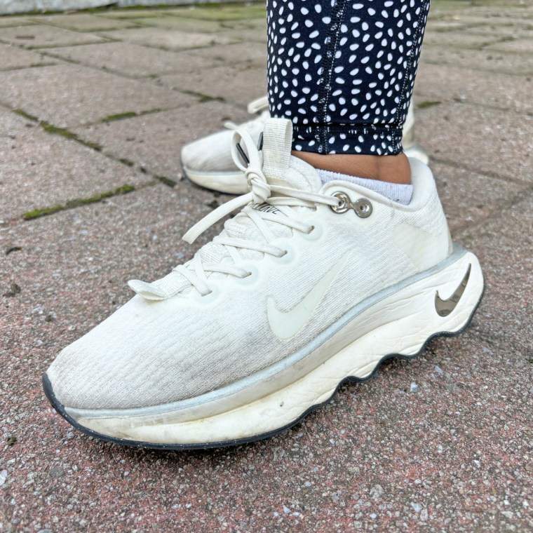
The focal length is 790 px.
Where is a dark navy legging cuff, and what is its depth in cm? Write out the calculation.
Position in the image: (348, 139)
Opposite edges: (294, 138), (400, 141)
Size in the image = √((400 - 294)² + (141 - 138)²) = 106 px
Actual size ≈ 7.4 cm
Depth = focal length · actual size / size in the image = 790 · 7.4 / 106 = 55.2 cm
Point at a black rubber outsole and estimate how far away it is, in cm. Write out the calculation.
Position in the image: (250, 438)
Opposite edges: (81, 431), (467, 326)
Size in the image = √((467 - 81)² + (431 - 326)²) = 400 px
Actual size ≈ 25.1 cm
Depth = focal length · actual size / size in the image = 790 · 25.1 / 400 = 49.6 cm
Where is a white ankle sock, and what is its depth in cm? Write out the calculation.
Position in the image: (374, 186)
Opposite edges: (317, 171), (412, 196)
Size in the image = √((412 - 317)² + (196 - 171)²) = 98 px
Actual size ≈ 7.0 cm
Depth = focal length · actual size / size in the image = 790 · 7.0 / 98 = 56.4 cm
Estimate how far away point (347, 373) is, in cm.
54.2
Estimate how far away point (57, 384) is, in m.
0.495
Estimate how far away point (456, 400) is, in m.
0.536
